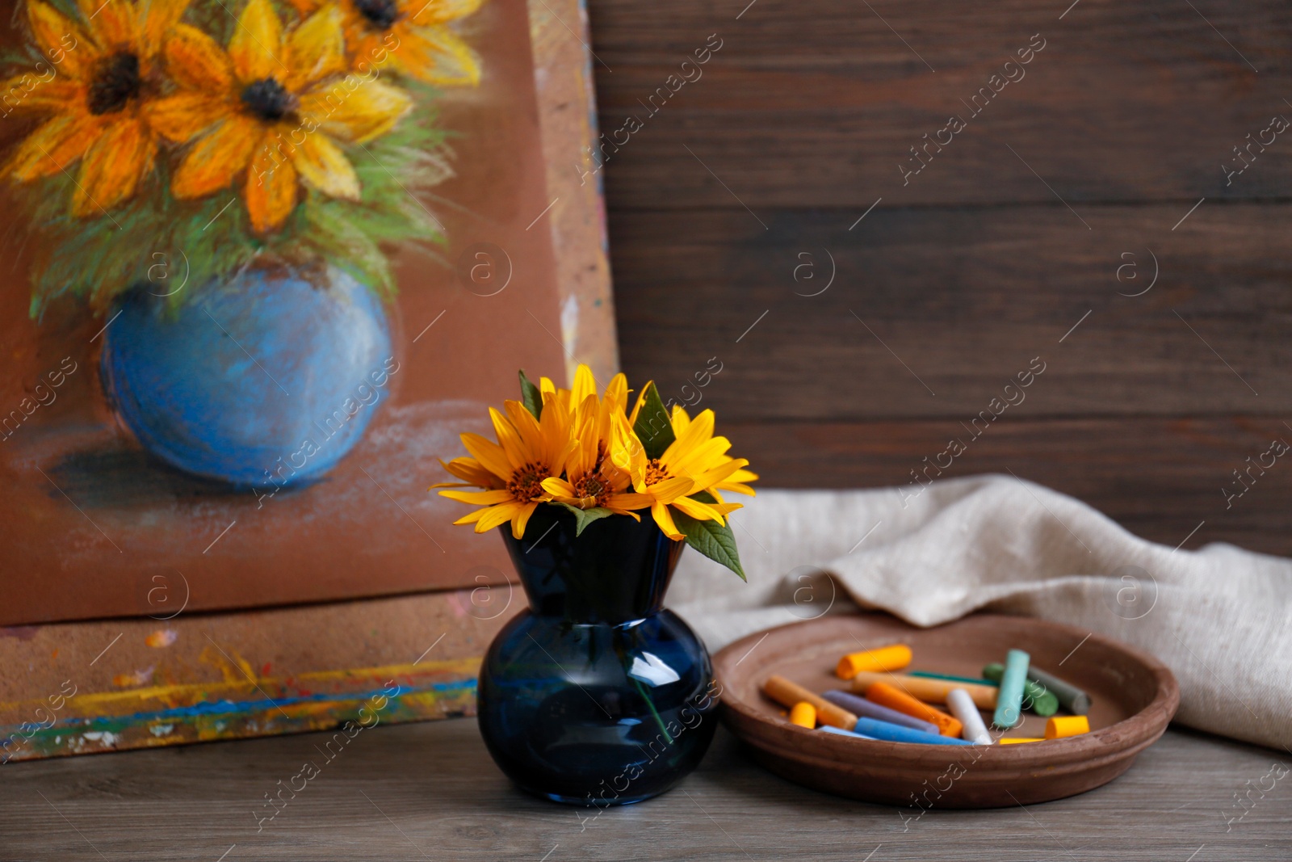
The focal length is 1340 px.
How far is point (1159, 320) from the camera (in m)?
0.793
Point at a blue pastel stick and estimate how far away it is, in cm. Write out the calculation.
Pixel: (878, 711)
Edges: (820, 695), (940, 732)
Span in pixels = sqrt((940 - 820)^2 + (732 - 695)^2) = 126 px
Real span: about 5.7 cm
Depth = focal length * real span / span in pixels = 1340 * 5.7 / 126 = 60.6 cm
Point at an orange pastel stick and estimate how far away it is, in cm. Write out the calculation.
Pixel: (912, 707)
Edges: (866, 687), (962, 729)
Span in pixels = sqrt((962 - 866)^2 + (729 - 687)^2) = 105 px
Real span: about 4.7 cm
Depth = focal length * real span / span in pixels = 1340 * 4.7 / 105 = 60.0 cm
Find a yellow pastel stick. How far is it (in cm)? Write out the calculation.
Pixel: (928, 687)
Edges: (853, 678), (995, 697)
Span in pixels = sqrt((995 - 853)^2 + (697 - 678)^2) = 143 px
Real span: about 6.7 cm
Depth = focal length * real span / span in pixels = 1340 * 6.7 / 143 = 62.8 cm
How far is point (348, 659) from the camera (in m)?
0.647
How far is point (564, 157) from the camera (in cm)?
70.1
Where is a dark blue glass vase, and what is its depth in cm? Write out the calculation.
Pixel: (596, 667)
Edges: (588, 525), (604, 807)
Span in pixels = sqrt((604 - 588)^2 + (807 - 525)^2) = 282 px
Real span: about 11.6 cm
Depth = focal length * real span / span in pixels = 1340 * 11.6 / 282 = 55.1 cm
